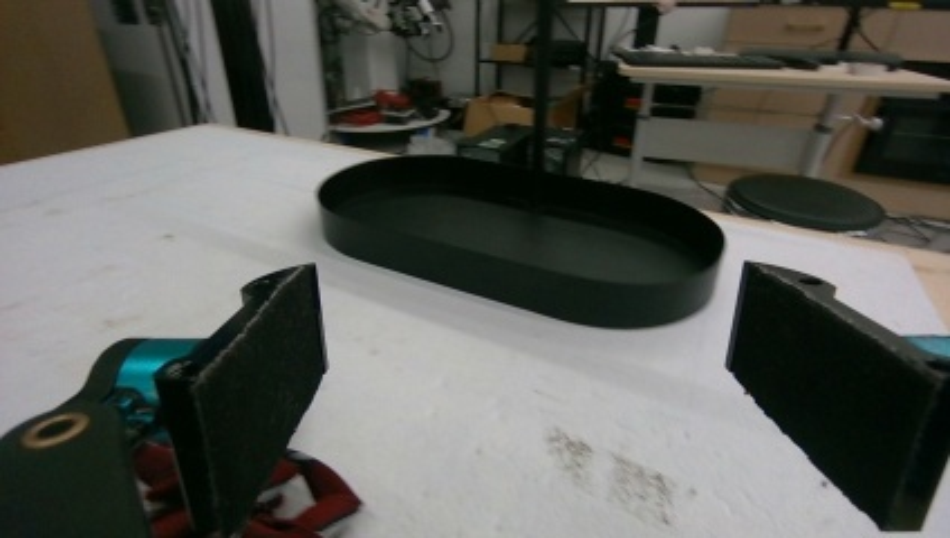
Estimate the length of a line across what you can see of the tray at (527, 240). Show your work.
Actual size ≈ 28.3 cm
Edges: (319, 203), (716, 275)
Size in pixels = √((716 − 319)² + (275 − 203)²) = 403 px
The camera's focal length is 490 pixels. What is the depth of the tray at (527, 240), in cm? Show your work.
Distance = focal length × actual size / size in pixels = 490 × 28.3 / 403 = 34.4 cm
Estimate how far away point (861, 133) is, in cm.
199.5
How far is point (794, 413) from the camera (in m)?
0.083
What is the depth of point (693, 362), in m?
0.240
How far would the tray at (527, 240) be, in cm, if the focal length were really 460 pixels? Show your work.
Distance = focal length × actual size / size in pixels = 460 × 28.3 / 403 = 32.3 cm
